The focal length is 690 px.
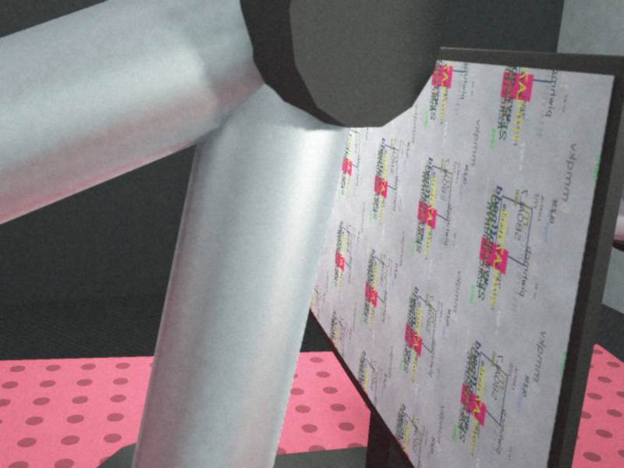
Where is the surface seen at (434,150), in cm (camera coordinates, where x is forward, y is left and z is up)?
(50.3, -8.9, 6.0)

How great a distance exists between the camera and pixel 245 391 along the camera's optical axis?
1.132 ft

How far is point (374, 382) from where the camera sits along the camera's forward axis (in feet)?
2.068

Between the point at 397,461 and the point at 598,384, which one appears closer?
the point at 397,461

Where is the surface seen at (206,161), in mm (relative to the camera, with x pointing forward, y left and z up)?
(341, 52, 36)

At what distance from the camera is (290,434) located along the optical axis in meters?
0.810

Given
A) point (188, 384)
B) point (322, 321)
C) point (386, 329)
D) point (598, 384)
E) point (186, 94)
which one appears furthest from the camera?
point (598, 384)

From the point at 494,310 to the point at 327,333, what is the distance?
372 mm

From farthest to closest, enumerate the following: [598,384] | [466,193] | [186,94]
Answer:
[598,384] > [466,193] > [186,94]

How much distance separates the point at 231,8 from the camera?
310mm

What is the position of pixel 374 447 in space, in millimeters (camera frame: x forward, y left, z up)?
(661, -59, -203)

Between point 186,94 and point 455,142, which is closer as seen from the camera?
point 186,94

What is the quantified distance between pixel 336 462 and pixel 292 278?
0.459 metres

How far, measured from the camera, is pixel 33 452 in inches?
29.27

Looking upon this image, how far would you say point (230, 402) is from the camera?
34.5 cm

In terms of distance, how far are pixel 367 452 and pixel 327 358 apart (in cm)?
33.7

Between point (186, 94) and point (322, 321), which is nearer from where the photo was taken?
point (186, 94)

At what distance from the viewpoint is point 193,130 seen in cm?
32.6

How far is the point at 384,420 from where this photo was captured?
0.604 meters

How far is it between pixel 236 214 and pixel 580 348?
0.596 ft

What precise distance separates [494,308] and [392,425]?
207mm

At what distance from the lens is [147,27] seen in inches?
11.91

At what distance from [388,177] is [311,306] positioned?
11.64 inches
